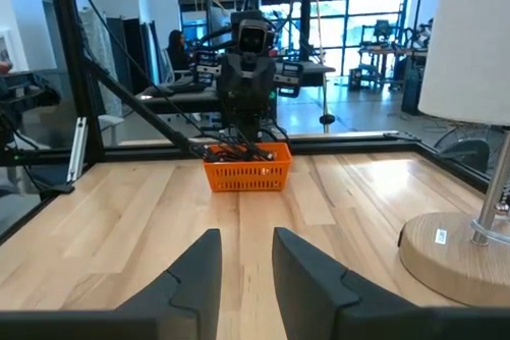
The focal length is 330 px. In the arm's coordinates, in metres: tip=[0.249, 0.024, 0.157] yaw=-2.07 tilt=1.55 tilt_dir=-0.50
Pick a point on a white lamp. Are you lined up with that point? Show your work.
White lamp: pixel (486, 66)
Where the gripper would land if it went straight down: below the image
Gap right in the image ≈ 0.193 m
Gap up in the image ≈ 0.166 m
Image right, in the arm's axes = (cos(yaw), sin(yaw)) = (cos(-2.07), sin(-2.07)) = (-0.479, -0.878)
Image up, in the arm's axes = (-sin(yaw), cos(yaw)) = (0.878, -0.479)
Move = gap right × image right + gap up × image up = 0.193 × (-0.479, -0.878) + 0.166 × (0.878, -0.479) = (0.053, -0.249) m
New position = tip + move = (0.249, 0.024) + (0.053, -0.249) = (0.302, -0.225) m
Distance to move = √(0.053² + (-0.249)²) = 0.255 m
Lined up (within 0.02 m)? 0.255 ≥ 0.02, so no
